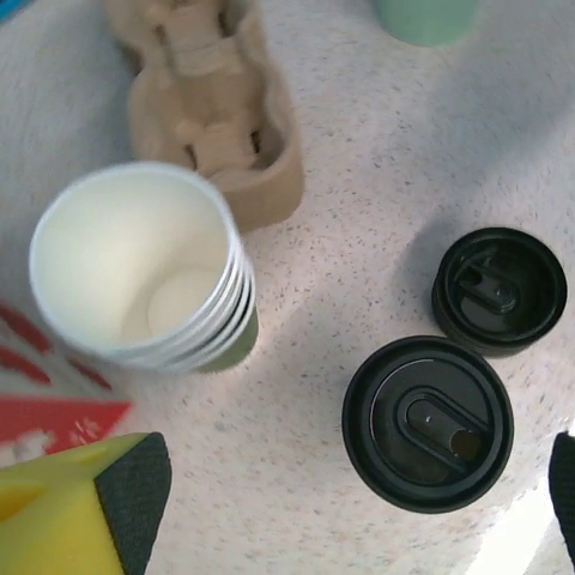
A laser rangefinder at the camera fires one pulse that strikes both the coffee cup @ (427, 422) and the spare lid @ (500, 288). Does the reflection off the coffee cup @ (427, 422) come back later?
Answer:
no
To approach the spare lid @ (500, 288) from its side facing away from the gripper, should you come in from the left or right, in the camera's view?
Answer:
right
